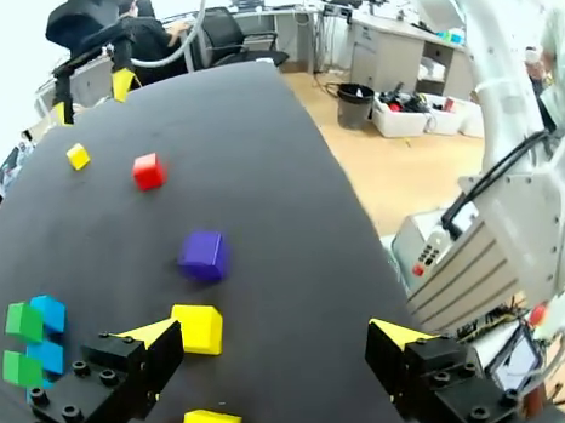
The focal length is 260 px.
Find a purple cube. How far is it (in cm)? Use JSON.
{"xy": [204, 253], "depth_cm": 19.3}
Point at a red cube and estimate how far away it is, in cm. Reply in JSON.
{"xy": [149, 176], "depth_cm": 27.2}
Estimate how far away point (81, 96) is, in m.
2.238
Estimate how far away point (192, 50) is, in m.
1.801
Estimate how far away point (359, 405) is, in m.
0.145
